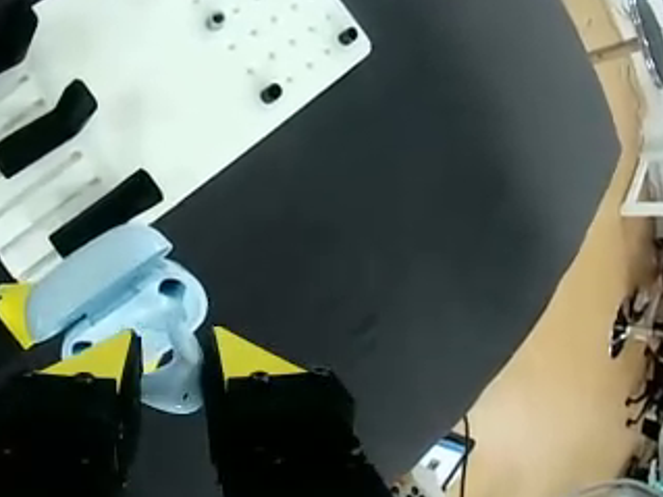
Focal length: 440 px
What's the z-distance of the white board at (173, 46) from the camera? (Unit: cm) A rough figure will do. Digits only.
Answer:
24
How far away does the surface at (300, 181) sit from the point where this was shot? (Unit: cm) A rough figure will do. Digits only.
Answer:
30
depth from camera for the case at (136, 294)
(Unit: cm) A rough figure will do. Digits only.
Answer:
12
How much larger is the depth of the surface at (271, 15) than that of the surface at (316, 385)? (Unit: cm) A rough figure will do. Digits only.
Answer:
18
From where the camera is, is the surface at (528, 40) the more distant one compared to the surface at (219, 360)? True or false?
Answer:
true
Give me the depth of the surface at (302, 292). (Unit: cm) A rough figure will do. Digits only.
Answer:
31
